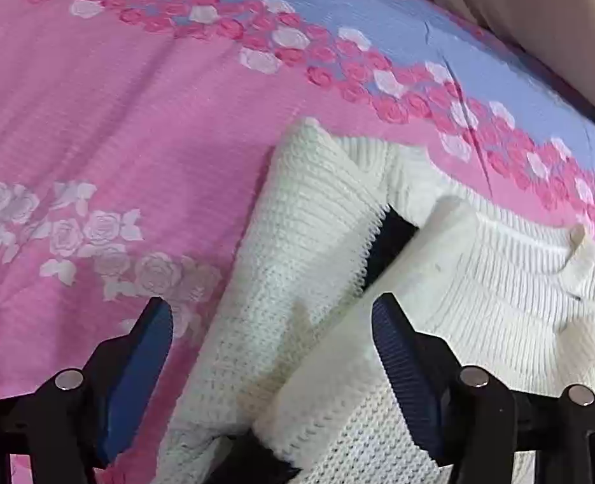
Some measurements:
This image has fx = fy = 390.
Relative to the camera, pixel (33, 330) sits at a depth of 17cm.
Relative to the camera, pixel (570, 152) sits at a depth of 41cm.
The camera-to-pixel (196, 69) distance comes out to 29cm.
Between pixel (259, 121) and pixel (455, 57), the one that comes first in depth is pixel (259, 121).
